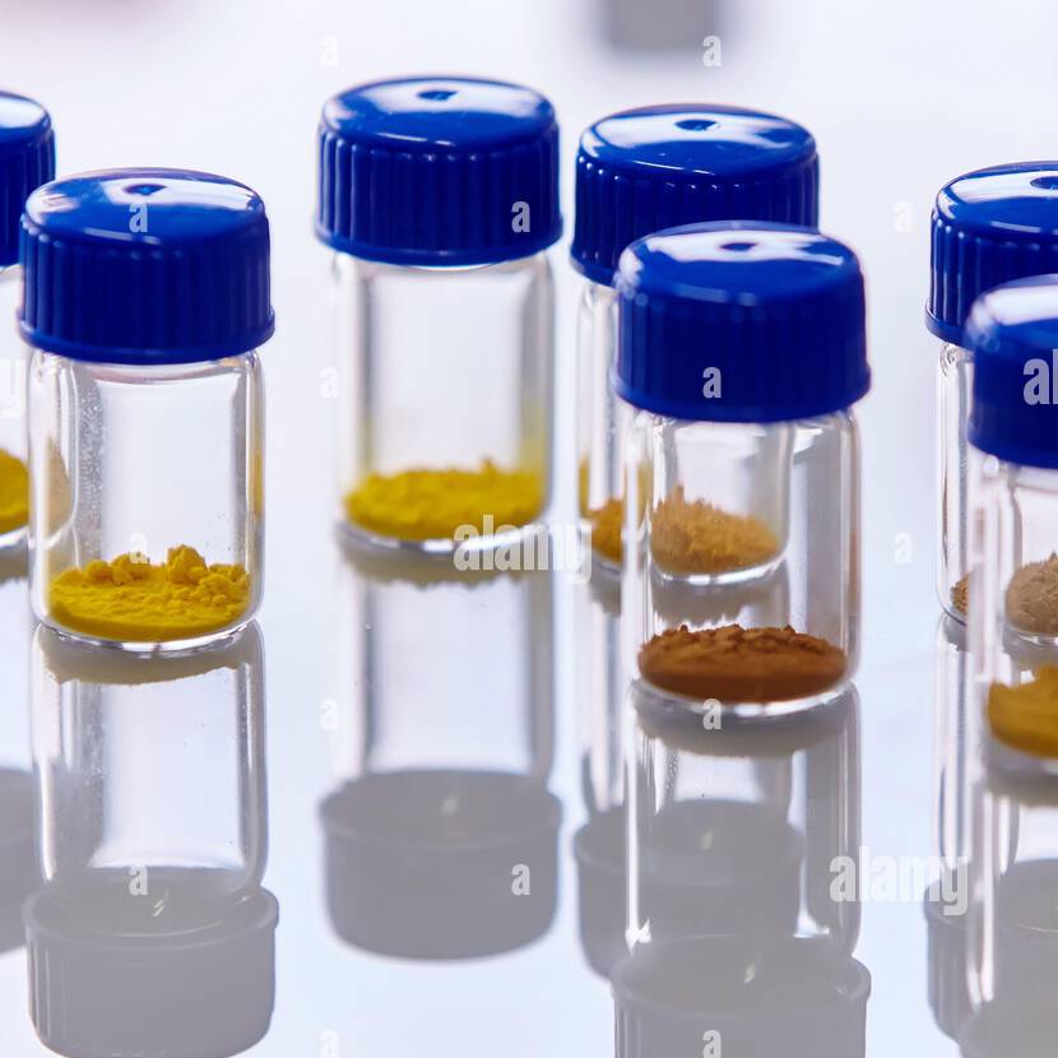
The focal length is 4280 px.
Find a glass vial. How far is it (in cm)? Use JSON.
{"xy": [742, 464], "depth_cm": 40.6}
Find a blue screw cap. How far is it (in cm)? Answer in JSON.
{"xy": [739, 324], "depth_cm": 37.7}
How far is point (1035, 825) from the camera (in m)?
0.376
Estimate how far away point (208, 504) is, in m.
0.408
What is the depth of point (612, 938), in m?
0.361
